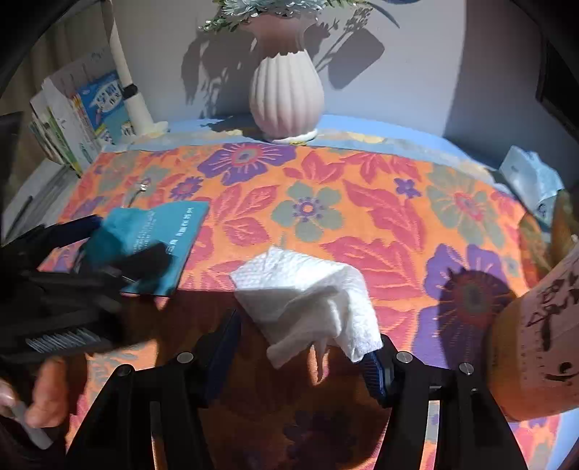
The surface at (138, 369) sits 0.112 meters from the camera.
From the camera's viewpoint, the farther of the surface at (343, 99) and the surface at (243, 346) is the surface at (343, 99).
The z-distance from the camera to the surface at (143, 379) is 0.060 meters.
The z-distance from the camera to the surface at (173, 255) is 0.156 meters.
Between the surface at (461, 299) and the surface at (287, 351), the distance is 0.124 meters.
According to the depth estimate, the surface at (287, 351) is 0.108 meters from the camera.
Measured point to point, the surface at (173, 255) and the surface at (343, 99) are 0.345 meters apart.
